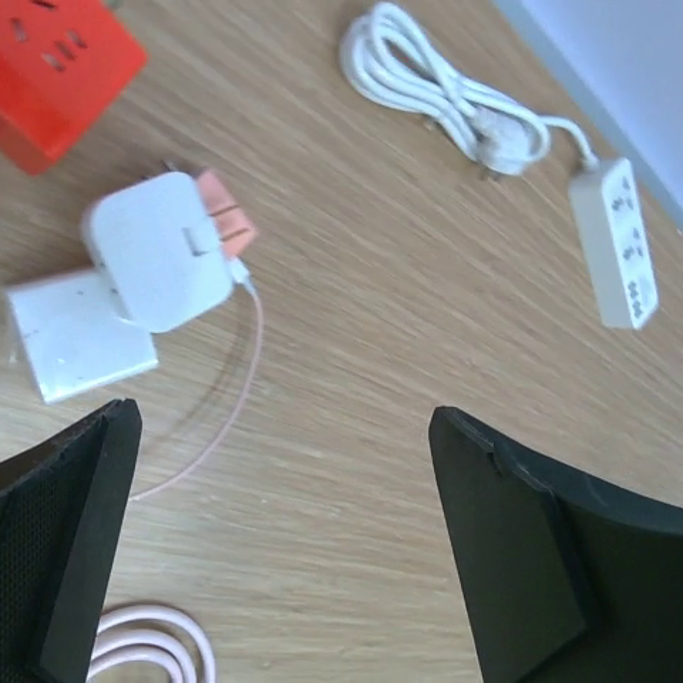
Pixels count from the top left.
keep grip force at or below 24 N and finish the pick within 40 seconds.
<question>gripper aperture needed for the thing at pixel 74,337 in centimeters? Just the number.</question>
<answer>4.4</answer>
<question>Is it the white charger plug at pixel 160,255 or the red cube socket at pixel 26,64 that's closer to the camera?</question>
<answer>red cube socket</answer>
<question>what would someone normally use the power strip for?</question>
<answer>it's for plugging several devices into one wall outlet.</answer>
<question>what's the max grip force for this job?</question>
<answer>the grip force should stay at or below 24 N.</answer>
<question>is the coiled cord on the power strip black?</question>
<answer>no, it's white</answer>
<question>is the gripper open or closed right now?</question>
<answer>it's open, with a wide gap between the two jaws.</answer>
